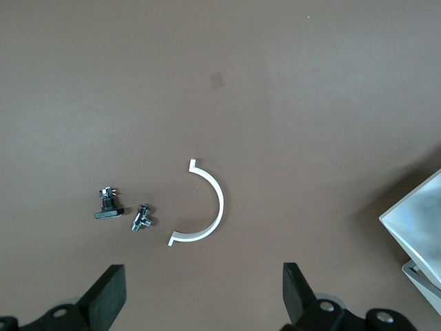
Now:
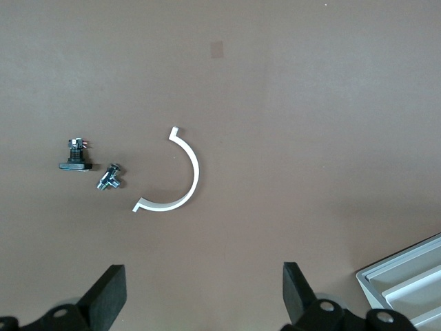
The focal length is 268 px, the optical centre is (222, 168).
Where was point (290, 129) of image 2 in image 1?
[301, 138]
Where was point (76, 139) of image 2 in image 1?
[106, 189]
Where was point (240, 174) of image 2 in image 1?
[263, 190]
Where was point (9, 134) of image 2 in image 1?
[48, 196]
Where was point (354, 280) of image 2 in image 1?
[402, 274]
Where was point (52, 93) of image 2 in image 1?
[78, 152]
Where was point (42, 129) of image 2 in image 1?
[74, 185]
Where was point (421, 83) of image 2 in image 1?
[420, 65]
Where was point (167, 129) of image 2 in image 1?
[186, 163]
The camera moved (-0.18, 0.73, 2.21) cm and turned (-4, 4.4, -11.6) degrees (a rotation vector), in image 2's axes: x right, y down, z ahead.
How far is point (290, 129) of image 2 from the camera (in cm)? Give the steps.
In image 1: (301, 138)
Lens distortion: small
Corrected for the turn = (301, 138) rotated by (4, -4.4, 11.6) degrees = (286, 134)
Disparity in y = 134 − 129 = 5 px, too small to triangulate
Estimated depth ≈ 53.7 cm
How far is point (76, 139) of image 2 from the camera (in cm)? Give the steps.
In image 1: (106, 189)
Lens distortion: small
Corrected for the turn = (106, 189) rotated by (4, -4.4, 11.6) degrees = (81, 144)
Disparity in x = 81 − 76 = 5 px, too small to triangulate
Estimated depth ≈ 53.3 cm
